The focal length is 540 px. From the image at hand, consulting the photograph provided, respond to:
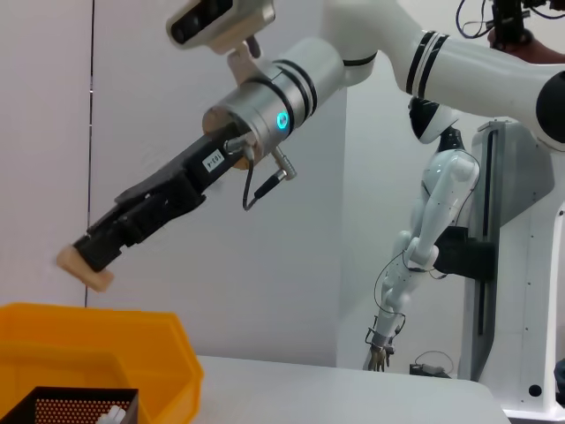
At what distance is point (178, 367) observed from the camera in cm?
55.1

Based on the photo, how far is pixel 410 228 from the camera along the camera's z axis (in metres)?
2.059

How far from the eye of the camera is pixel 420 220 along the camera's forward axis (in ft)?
6.516

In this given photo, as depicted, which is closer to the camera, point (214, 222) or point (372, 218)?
point (214, 222)

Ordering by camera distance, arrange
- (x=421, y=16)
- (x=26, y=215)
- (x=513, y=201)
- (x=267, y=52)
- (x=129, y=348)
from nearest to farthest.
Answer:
1. (x=129, y=348)
2. (x=26, y=215)
3. (x=267, y=52)
4. (x=513, y=201)
5. (x=421, y=16)

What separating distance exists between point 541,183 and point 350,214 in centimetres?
72.5

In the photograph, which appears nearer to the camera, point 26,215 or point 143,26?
point 26,215

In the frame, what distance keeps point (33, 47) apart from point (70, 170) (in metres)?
0.180

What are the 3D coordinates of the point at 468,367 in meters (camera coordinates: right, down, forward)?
(0.719, 0.576, 2.035)

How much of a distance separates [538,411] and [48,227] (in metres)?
1.814

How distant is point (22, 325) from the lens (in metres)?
0.569

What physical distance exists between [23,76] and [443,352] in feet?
6.458

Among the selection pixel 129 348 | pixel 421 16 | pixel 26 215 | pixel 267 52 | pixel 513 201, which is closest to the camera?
pixel 129 348

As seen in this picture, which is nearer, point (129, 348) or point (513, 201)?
point (129, 348)

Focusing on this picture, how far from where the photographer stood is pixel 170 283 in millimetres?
844

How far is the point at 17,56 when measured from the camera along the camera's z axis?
0.658 meters

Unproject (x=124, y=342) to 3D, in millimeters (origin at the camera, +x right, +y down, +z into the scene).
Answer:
(-157, 131, 556)

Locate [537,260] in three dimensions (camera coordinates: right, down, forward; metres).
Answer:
(0.893, 0.157, 1.863)

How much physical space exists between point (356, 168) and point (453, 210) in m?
0.528

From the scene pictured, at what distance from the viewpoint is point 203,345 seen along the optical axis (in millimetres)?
840

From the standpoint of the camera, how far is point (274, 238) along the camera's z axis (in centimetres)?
82.0

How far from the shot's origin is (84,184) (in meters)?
0.838

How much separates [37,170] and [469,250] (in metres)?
1.584
